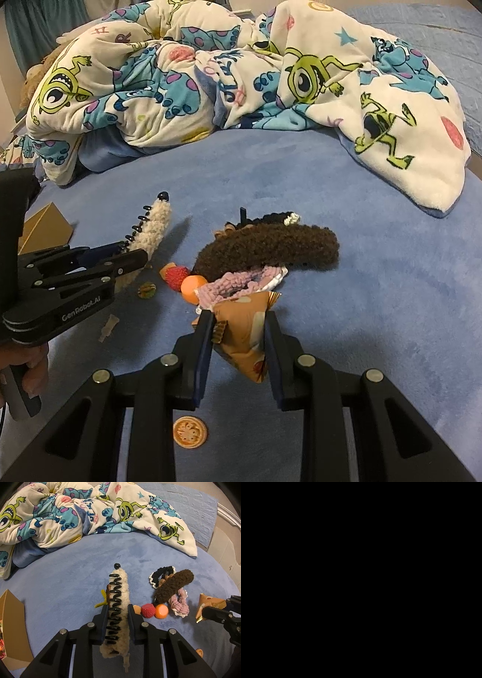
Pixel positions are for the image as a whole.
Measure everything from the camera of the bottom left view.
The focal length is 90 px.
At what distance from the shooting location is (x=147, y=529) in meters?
0.34

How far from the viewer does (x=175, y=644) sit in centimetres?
4.9

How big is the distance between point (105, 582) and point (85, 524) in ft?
1.16

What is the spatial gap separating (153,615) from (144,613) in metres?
0.02

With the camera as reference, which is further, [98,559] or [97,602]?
[98,559]

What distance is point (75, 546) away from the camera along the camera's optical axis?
13.52 inches

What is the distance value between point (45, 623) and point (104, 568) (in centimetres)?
19.5

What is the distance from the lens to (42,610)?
0.16 metres

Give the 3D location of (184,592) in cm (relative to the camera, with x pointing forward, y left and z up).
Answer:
(15.3, -13.7, -2.0)

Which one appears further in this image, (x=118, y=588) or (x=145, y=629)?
(x=118, y=588)

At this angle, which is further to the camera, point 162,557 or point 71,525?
point 71,525

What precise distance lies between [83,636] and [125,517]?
1.869ft

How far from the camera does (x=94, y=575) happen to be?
0.22 m

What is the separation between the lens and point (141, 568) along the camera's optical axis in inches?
8.89

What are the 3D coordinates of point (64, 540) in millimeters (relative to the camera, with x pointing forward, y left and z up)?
(332, 240, 191)

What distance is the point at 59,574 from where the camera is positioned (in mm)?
231

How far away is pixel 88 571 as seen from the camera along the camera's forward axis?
227 mm
